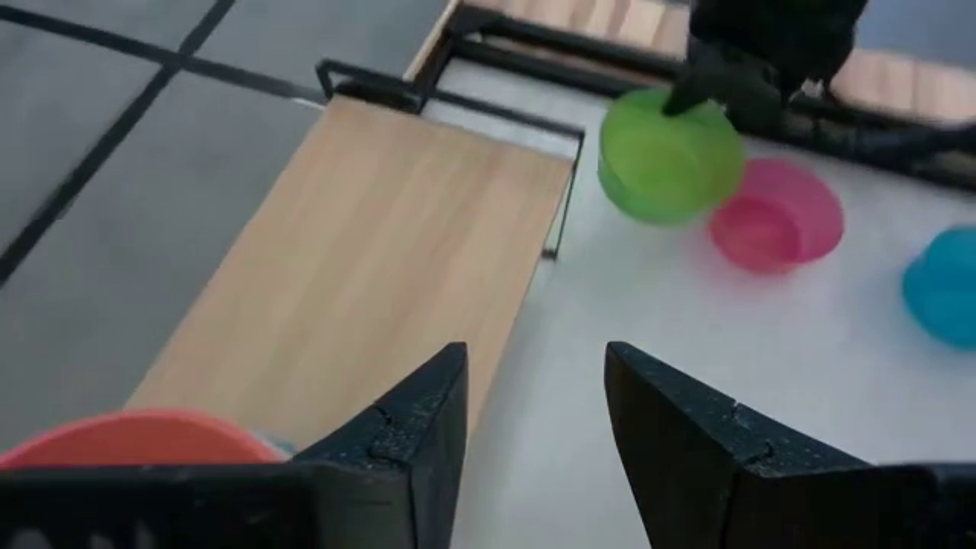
Q: What's the along-axis gap between the gripper tips and the lime green bowl @ (673, 159)?
a: 0.336 meters b: 0.506 meters c: 0.762 meters d: 1.147 meters
A: a
Q: From the gripper's perspective, how far above or below its aim is the lime green bowl @ (673, 159)?
A: up 0.009 meters
Q: hmm, the lime green bowl @ (673, 159)... left of my hand or right?
a: right b: left
A: a
